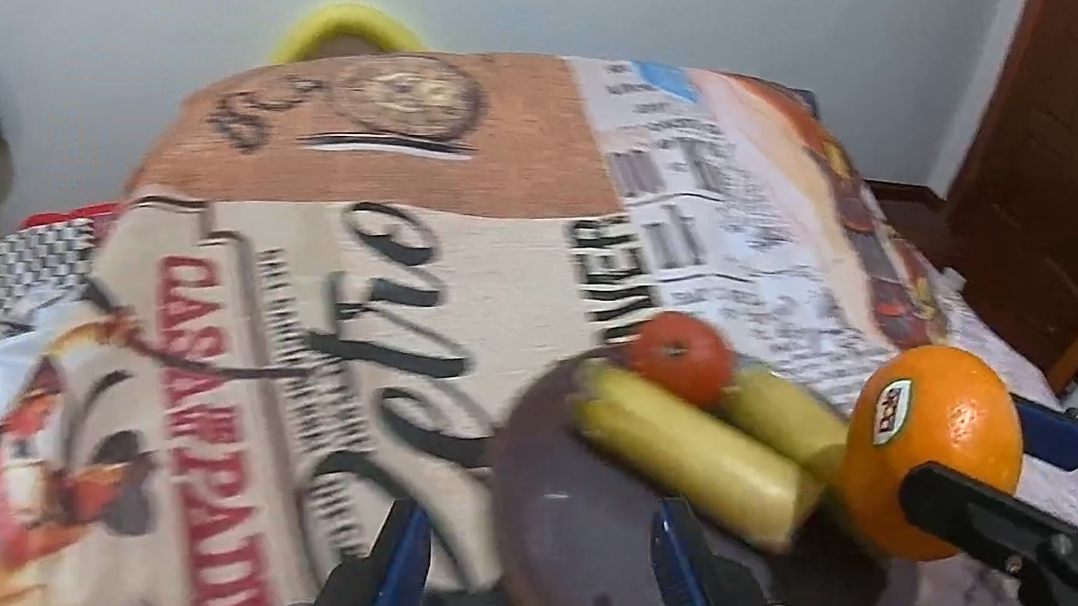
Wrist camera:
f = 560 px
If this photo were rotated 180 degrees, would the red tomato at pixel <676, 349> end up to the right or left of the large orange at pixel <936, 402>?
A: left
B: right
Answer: B
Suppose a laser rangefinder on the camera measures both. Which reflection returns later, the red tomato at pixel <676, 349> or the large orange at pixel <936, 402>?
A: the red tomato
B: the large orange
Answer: A
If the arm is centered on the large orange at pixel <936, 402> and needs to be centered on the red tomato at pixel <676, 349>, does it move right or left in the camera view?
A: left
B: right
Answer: A
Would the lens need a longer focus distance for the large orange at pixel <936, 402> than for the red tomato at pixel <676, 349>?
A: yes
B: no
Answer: B
